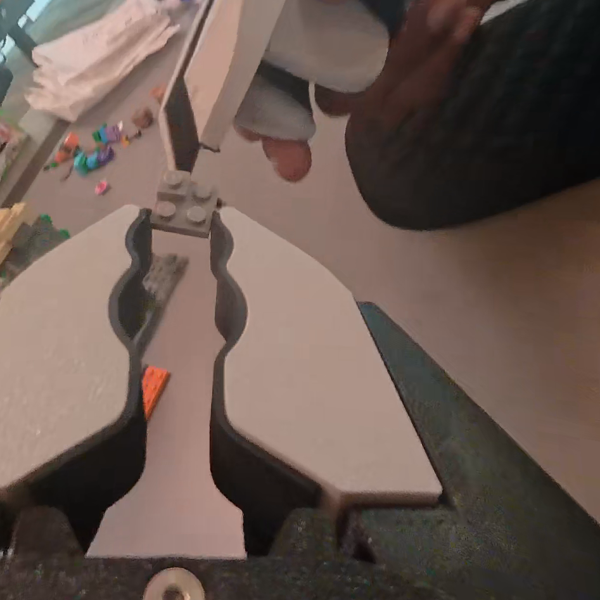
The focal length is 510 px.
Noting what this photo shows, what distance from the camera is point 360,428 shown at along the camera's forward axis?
0.252ft

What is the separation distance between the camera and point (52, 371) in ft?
0.240

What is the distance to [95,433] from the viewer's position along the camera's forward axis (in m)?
0.066

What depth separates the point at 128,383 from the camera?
2.92 inches

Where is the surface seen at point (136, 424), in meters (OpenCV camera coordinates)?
(-0.024, 0.018, 0.073)

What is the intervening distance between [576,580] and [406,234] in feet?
0.731

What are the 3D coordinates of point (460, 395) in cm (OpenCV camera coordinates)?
(2.2, 1.4, 8.6)

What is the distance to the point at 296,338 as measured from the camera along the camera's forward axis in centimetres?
8.9

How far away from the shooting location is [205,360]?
0.289 metres

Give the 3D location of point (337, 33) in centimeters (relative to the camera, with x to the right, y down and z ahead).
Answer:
(1.0, -8.1, 15.5)

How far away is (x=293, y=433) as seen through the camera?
74mm

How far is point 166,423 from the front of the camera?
277mm

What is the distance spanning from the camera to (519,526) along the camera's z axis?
70 millimetres
